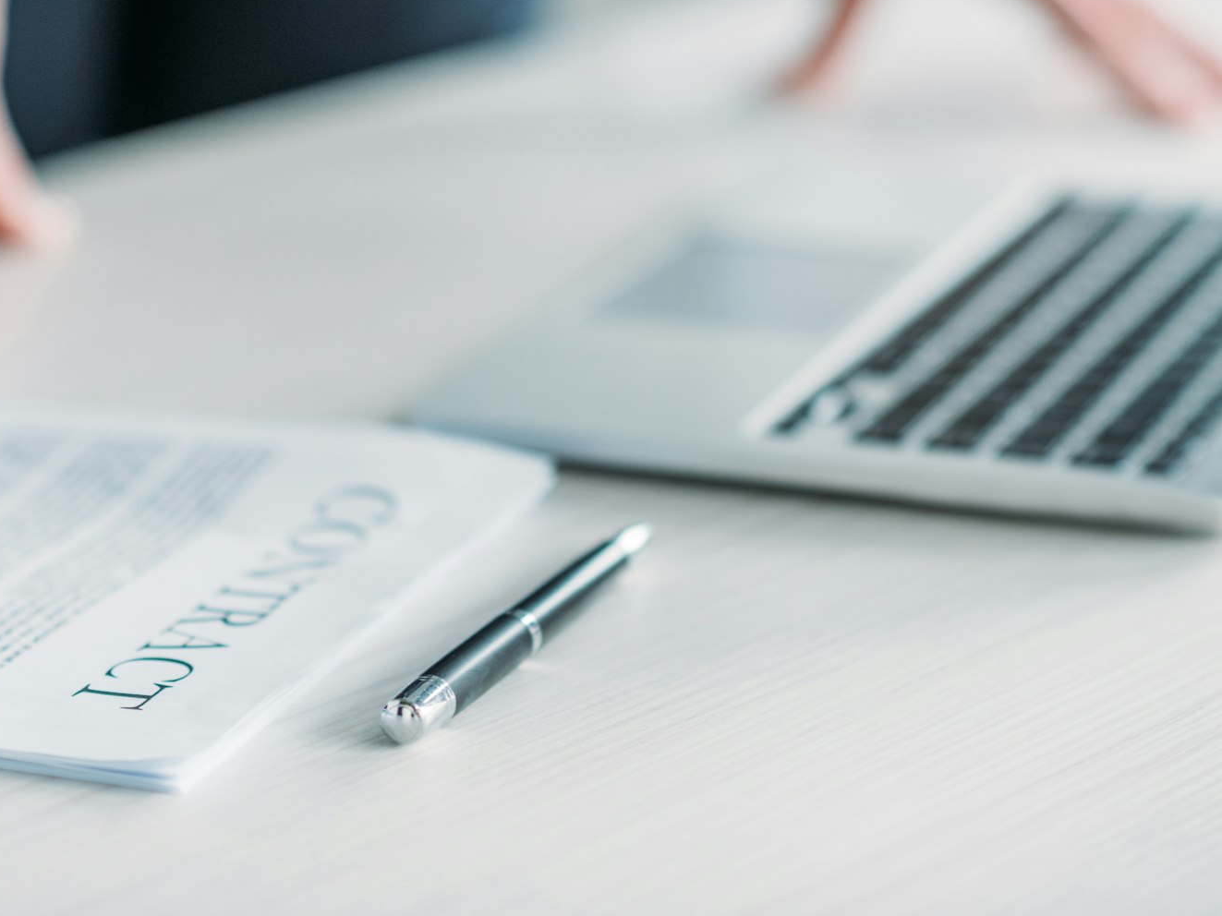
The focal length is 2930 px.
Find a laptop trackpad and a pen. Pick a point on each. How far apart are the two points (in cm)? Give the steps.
Laptop trackpad: at (762, 283), depth: about 90.7 cm
Pen: at (505, 642), depth: about 68.1 cm
Difference in the image plane: about 11.7 cm
Depth difference = 90.7 - 68.1 = 22.6 cm
Distance = sqrt(difference in the image plane^2 + depth difference^2) = sqrt(11.7^2 + 22.6^2) = 25.4 cm
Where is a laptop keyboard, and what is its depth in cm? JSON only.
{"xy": [1083, 341], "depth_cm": 83.3}
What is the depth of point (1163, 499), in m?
0.740
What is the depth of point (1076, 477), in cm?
74.9
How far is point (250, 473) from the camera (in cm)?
77.7
